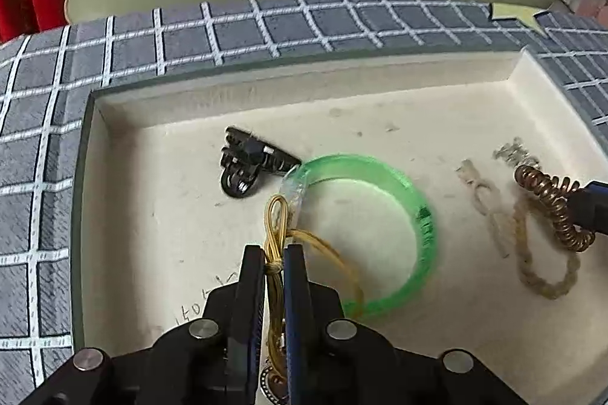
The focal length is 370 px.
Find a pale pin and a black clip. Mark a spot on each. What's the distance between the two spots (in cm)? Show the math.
Pale pin: at (482, 188), depth ≈ 18.1 cm
Black clip: at (246, 162), depth ≈ 16.8 cm
Gap across the image ≈ 12.7 cm
Depth gap = 18.1 − 16.8 = 1.3 cm
Total distance = √(gap across the image² + depth gap²) = √(12.7² + 1.3²) = 12.8 cm
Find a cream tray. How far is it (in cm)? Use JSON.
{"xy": [163, 109], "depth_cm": 19.1}
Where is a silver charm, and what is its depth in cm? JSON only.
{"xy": [513, 152], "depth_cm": 18.8}
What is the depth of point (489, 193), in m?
0.179
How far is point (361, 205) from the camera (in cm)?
17.3
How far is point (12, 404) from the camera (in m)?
0.106
